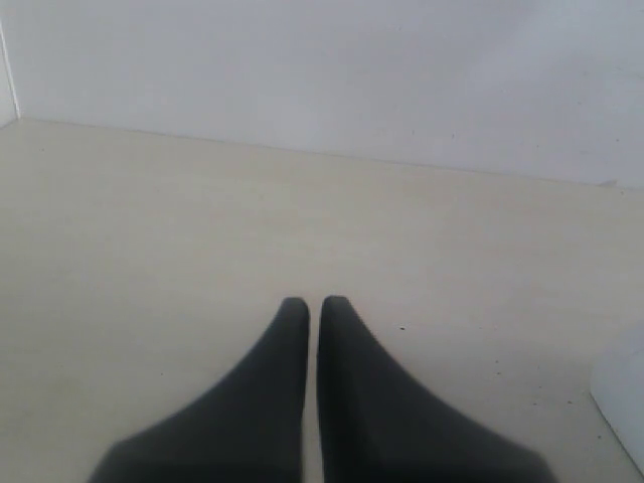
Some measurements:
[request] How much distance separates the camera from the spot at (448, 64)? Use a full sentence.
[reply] The scene depth at the spot at (448, 64) is 0.630 m.
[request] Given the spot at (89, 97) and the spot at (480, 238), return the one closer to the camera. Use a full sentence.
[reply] Depth-wise, of the spot at (89, 97) and the spot at (480, 238), the nearer is the spot at (480, 238).
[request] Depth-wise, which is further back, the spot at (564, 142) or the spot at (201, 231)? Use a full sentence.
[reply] Of the spot at (564, 142) and the spot at (201, 231), the camera is farther from the spot at (564, 142).
